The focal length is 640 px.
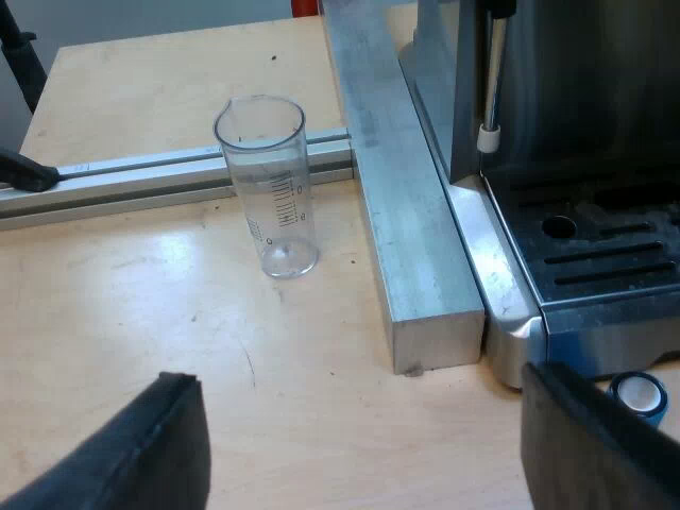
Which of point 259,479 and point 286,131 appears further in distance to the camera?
point 286,131

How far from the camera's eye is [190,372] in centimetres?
39.6

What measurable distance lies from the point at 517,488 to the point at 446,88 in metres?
0.233

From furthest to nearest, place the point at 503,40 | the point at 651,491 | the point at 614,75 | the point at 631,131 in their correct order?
1. the point at 631,131
2. the point at 614,75
3. the point at 503,40
4. the point at 651,491

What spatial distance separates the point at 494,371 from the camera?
1.184 ft

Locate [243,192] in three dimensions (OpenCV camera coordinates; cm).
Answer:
(-6.3, -4.7, 38.7)

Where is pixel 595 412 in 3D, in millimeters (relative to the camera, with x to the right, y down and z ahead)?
(36, 21, 94)

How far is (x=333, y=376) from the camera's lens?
0.386m

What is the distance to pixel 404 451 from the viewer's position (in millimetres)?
351

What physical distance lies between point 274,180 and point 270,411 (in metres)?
0.134

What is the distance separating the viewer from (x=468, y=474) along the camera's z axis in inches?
13.35

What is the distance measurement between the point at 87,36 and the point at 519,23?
2.617ft

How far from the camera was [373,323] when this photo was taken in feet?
1.346

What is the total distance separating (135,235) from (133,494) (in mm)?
424

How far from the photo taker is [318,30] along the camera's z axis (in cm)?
67.6

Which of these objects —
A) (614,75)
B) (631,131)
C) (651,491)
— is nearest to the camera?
(651,491)

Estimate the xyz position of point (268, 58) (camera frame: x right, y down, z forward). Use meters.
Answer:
(-0.080, -0.212, 0.645)

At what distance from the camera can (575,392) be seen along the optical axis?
3.96 inches

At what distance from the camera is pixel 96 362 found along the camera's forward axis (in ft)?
1.334

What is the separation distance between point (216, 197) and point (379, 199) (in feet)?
0.503

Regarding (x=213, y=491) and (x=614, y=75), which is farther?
(x=614, y=75)

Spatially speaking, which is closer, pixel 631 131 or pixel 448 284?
pixel 448 284
